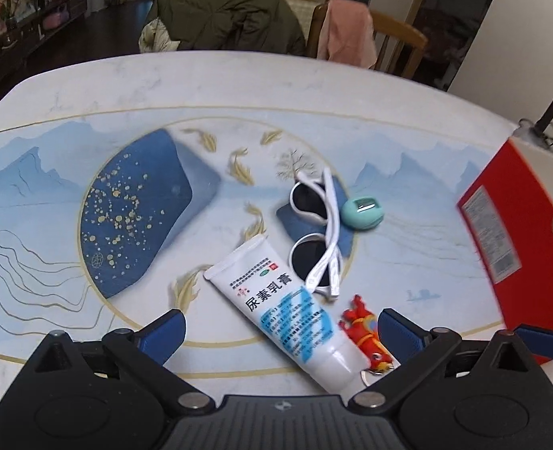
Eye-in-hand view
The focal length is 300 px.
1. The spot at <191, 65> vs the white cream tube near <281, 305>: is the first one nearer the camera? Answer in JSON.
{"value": false}
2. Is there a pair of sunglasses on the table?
Yes, a pair of sunglasses is lying on the table.
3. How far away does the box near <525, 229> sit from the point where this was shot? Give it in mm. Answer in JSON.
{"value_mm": 206}
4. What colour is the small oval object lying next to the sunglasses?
Teal green
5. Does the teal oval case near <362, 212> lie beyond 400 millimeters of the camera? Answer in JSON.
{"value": false}
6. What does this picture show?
A black gripper with blue pads reaches over a patterned tabletop holding a white and blue tube, sunglasses, a small teal oval object, a small red and yellow item and part of a red box.
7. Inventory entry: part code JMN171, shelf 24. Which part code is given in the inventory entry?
JMN171
